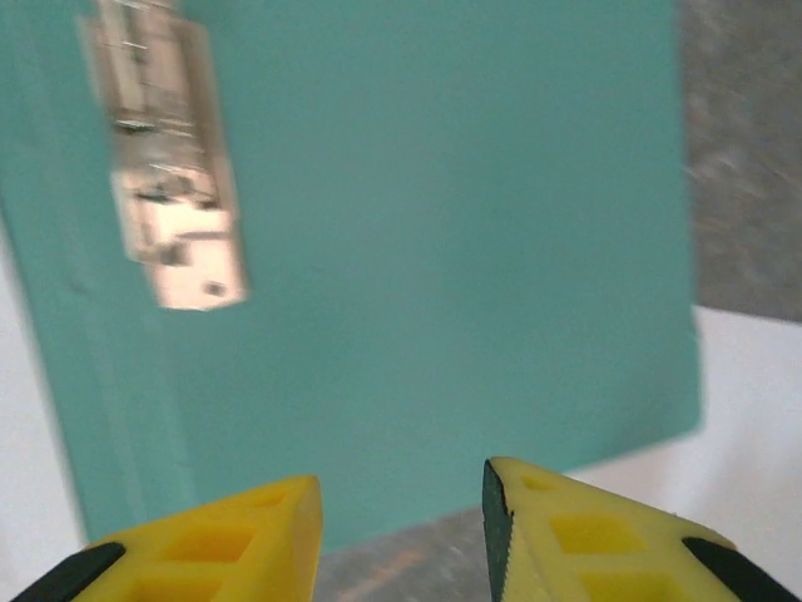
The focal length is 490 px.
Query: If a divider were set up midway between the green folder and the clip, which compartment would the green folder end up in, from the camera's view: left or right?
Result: right
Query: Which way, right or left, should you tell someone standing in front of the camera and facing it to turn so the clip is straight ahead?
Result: right
